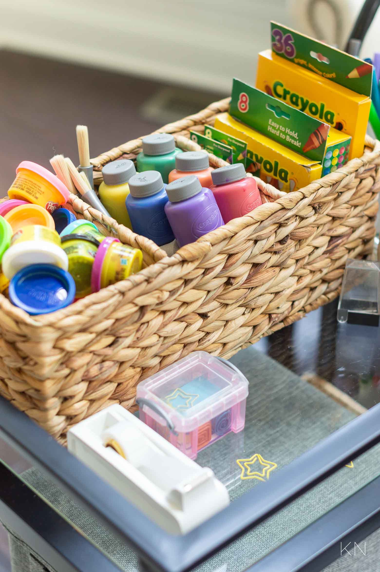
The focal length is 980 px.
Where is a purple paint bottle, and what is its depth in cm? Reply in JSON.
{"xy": [191, 209], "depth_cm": 88.7}
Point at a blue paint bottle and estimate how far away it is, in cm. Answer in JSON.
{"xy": [149, 207], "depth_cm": 91.0}
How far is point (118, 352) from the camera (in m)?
0.86
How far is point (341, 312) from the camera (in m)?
1.07
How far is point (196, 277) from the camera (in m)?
0.89
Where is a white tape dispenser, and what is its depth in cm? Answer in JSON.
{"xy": [147, 470], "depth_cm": 80.1}
